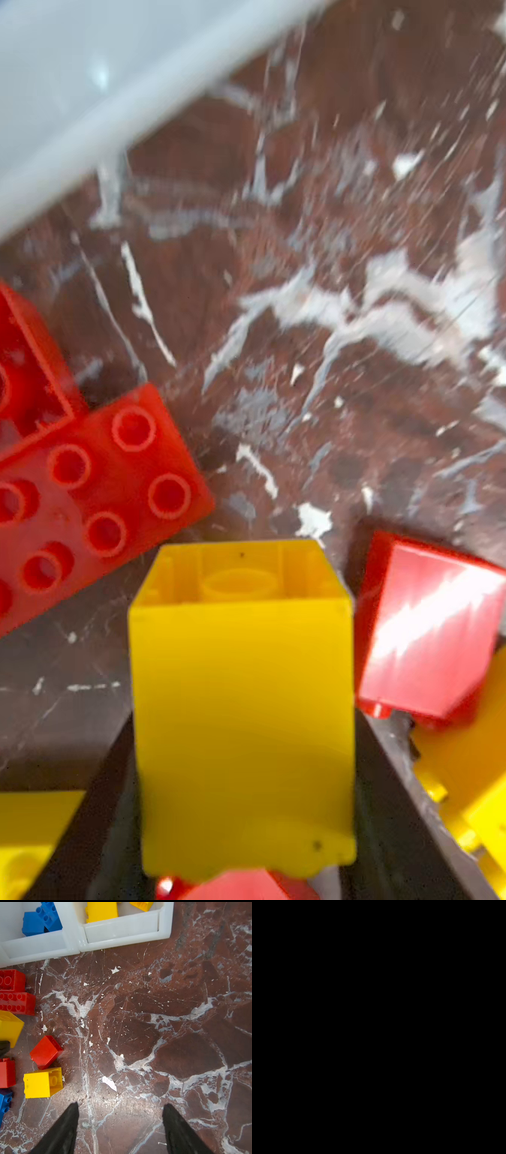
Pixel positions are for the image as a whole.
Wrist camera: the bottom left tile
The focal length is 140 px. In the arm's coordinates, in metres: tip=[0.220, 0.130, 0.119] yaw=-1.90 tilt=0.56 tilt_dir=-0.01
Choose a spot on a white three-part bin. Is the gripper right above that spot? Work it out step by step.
White three-part bin: at (118, 930)
Going straight down, the gripper lands at: (132, 1071)
Offset right in the image: about -0.012 m
Offset up in the image: about 0.169 m
Image right, in the arm's axes = (cos(yaw), sin(yaw)) = (cos(-1.90), sin(-1.90)) = (-0.323, -0.946)
Image up, in the arm's axes = (-sin(yaw), cos(yaw)) = (0.946, -0.323)
Move = offset right * image right + offset up * image up = -0.012 * (-0.323, -0.946) + 0.169 * (0.946, -0.323) = (0.164, -0.043) m
Target = tip + move = (0.220, 0.130) + (0.164, -0.043) = (0.384, 0.087) m
Distance to move = sqrt(0.164^2 + (-0.043)^2) = 0.170 m
Lined up (within 0.02 m)? 0.170 >= 0.02, so no
